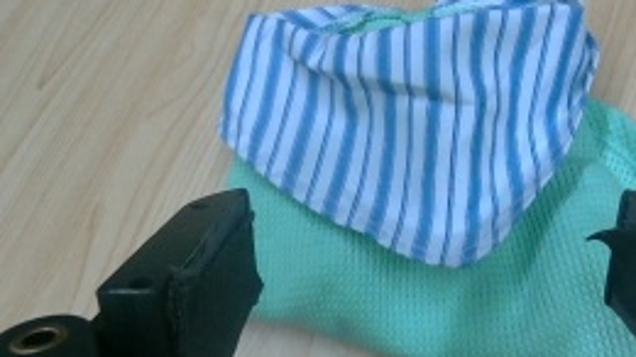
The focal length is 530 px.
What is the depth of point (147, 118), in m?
0.230
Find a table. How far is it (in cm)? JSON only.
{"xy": [23, 96], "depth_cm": 24.3}
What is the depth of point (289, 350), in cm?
19.3
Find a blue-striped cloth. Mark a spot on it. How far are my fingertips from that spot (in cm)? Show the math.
Where the fingertips would meet: at (441, 242), depth ≈ 11.2 cm
Blue-striped cloth: at (414, 111), depth ≈ 17.5 cm
Forward = object depth - fingertip depth = 17.5 - 11.2 = 6.3 cm
Right of the fingertips ≈ -0.3 cm
Down from the fingertips ≈ -4.2 cm
Total distance = √(forward² + right² + down²) = √(6.3² + (-0.3)² + (-4.2)²) = 7.6 cm
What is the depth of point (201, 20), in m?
0.241
